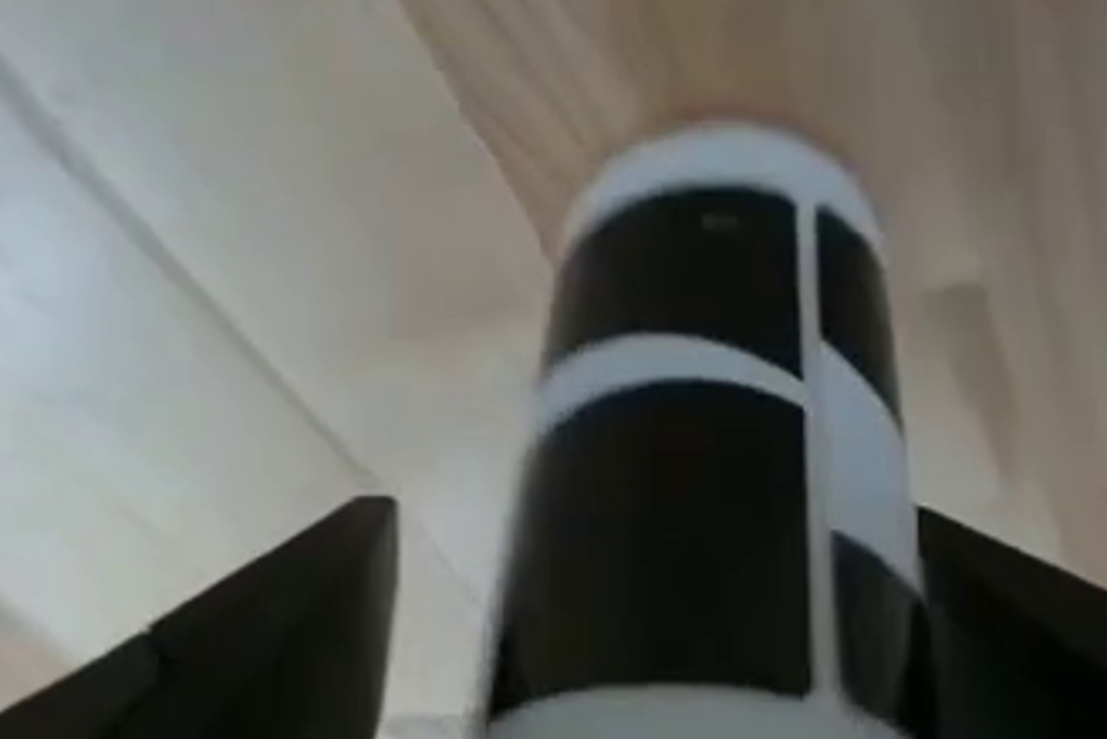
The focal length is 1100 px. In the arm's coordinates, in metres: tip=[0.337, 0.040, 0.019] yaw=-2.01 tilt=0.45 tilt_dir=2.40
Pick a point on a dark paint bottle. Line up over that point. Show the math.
Dark paint bottle: pixel (717, 524)
Going straight down, the gripper lands at: (669, 332)
Gap right in the picture ~ 0.004 m
Gap up in the picture ~ 0.029 m (measured in the arm's xy plane; from this camera angle, the point appears below the landing spot)
Picture right, in the arm's axes = (cos(yaw), sin(yaw)) = (cos(-2.01), sin(-2.01)) = (-0.425, -0.905)
Picture up, in the arm's axes = (-sin(yaw), cos(yaw)) = (0.905, -0.425)
Move = gap right * picture right + gap up * picture up = 0.004 * (-0.425, -0.905) + 0.029 * (0.905, -0.425) = (0.025, -0.016) m
Goal = tip + move = (0.337, 0.040) + (0.025, -0.016) = (0.362, 0.024) m
Length of the move = sqrt(0.025**2 + (-0.016)**2) = 0.030 m
Lined up already (within 0.02 m)? 0.030 >= 0.02, so no
